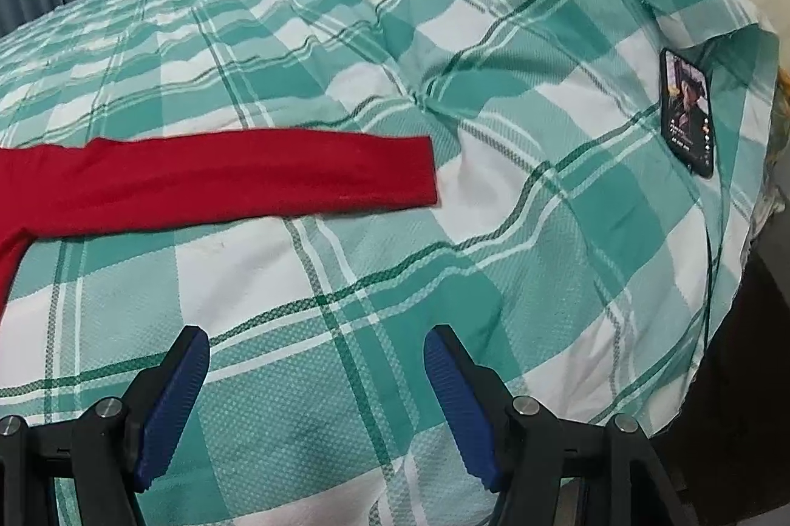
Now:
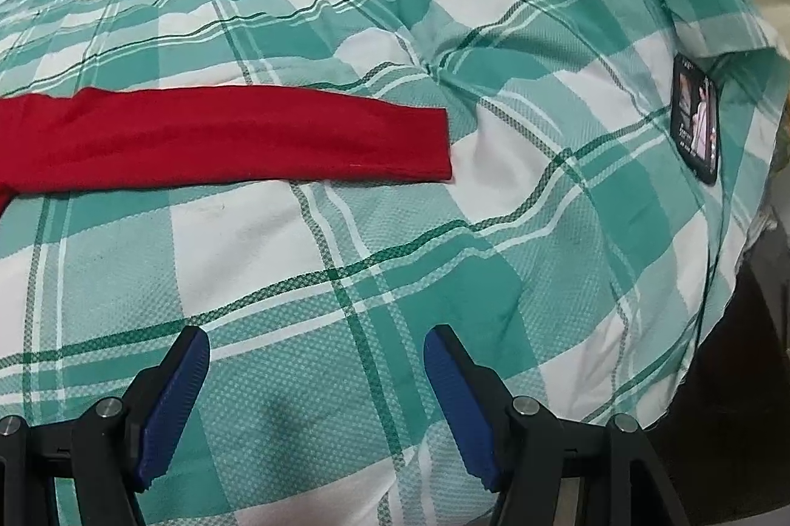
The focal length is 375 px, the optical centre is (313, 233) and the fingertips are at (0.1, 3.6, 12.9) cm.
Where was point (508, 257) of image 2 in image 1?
[489, 273]
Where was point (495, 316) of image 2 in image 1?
[475, 330]
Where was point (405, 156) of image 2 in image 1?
[392, 185]
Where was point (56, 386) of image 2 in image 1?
[74, 408]
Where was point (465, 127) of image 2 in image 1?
[449, 151]
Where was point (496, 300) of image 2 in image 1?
[477, 314]
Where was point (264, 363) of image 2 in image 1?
[259, 382]
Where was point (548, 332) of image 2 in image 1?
[531, 342]
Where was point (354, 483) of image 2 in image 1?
[347, 491]
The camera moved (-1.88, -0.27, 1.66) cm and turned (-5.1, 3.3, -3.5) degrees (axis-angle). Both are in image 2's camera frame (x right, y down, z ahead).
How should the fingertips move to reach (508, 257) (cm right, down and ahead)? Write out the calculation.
In image 1: (489, 273)
Lens distortion: too large to triangulate
Depth ≈ 18.4 cm
Right of the camera ≈ 10.6 cm
Down from the camera ≈ 1.3 cm
From the fingertips = (right, down, depth) − fingertips = (10.6, 1.3, 18.4) − (0.1, 3.6, 12.9) = (10.5, -2.3, 5.5) cm
If I closed now, would that point be between the fingertips? no
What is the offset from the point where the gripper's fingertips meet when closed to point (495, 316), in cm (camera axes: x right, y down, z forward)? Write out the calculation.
In image 1: (475, 330)
Lens distortion: too large to triangulate
Depth ≈ 16.6 cm
Right of the camera ≈ 8.9 cm
Down from the camera ≈ 4.1 cm
From the fingertips = (right, down, depth) − fingertips = (8.9, 4.1, 16.6) − (0.1, 3.6, 12.9) = (8.8, 0.5, 3.7) cm
If I closed now, would that point be between the fingertips? no
